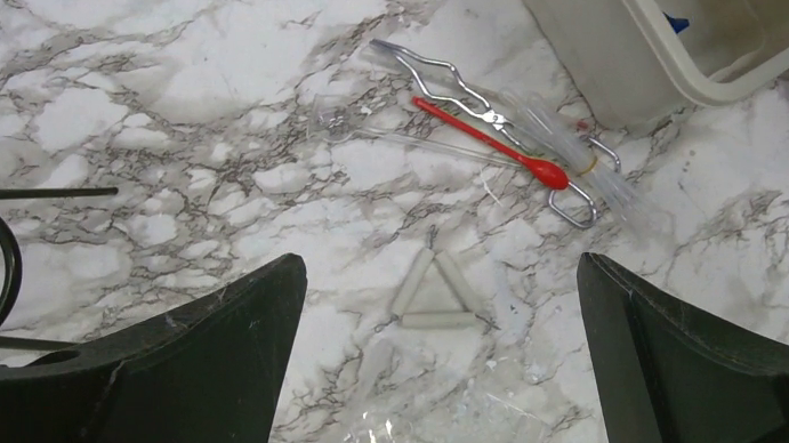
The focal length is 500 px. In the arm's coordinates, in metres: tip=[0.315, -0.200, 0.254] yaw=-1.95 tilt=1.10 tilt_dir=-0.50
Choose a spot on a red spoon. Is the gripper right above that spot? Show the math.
Red spoon: pixel (542, 168)
Going straight down, the gripper lands at: (388, 292)
Gap right in the image: about 0.121 m
Gap up in the image: about 0.099 m
Image right, in the arm's axes = (cos(yaw), sin(yaw)) = (cos(-1.95), sin(-1.95)) = (-0.370, -0.929)
Image up, in the arm's axes = (-sin(yaw), cos(yaw)) = (0.929, -0.370)
Move = gap right * image right + gap up * image up = 0.121 * (-0.370, -0.929) + 0.099 * (0.929, -0.370) = (0.047, -0.149) m
New position = tip + move = (0.315, -0.200) + (0.047, -0.149) = (0.362, -0.349) m
Distance to move = sqrt(0.047^2 + (-0.149)^2) = 0.156 m
Lined up (within 0.02 m)? 0.156 >= 0.02, so no
